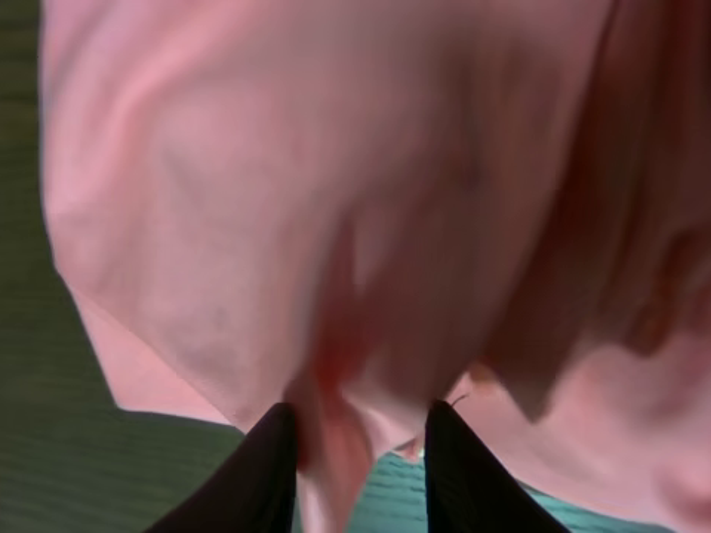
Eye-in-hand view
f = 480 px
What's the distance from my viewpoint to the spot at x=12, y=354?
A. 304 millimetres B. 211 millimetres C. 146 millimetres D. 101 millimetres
B

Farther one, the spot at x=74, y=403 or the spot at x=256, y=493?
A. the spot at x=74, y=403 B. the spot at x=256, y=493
A

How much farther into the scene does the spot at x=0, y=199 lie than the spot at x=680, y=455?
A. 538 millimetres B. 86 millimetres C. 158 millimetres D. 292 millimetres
B

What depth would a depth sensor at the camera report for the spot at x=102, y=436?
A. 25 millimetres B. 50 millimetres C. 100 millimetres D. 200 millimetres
D

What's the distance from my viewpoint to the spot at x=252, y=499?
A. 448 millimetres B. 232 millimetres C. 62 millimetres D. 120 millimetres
C

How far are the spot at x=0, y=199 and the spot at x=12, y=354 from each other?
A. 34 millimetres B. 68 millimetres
B

